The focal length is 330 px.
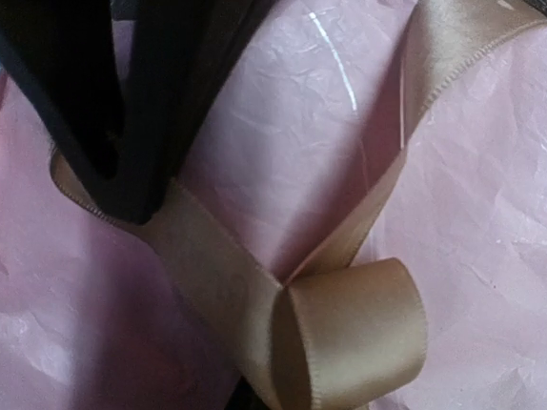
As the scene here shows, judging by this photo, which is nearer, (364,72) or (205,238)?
(205,238)

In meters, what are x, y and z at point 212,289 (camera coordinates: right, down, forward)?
(-0.016, 0.022, 0.083)

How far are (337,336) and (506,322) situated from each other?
7.8 centimetres

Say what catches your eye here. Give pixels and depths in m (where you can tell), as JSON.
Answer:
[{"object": "ribbon", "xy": [352, 335], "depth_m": 0.062}, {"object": "pink bouquet", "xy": [476, 206]}]

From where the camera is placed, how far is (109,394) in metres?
0.087

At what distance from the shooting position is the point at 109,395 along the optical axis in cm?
8.7

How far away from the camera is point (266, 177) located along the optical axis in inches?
4.26

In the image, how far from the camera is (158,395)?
87 millimetres

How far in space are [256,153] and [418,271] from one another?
0.067 metres

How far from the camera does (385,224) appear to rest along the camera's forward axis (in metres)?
0.101

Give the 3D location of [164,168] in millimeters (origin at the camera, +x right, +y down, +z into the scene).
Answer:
(-22, -7, 64)

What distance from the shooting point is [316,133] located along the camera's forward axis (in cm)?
10.7

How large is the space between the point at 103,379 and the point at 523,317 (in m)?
0.148

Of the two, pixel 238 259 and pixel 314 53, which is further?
pixel 314 53

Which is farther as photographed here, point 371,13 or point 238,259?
point 371,13

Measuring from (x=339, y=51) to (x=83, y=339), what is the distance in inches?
5.18

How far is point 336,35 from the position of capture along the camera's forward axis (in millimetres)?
105

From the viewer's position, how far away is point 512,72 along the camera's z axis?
0.330ft
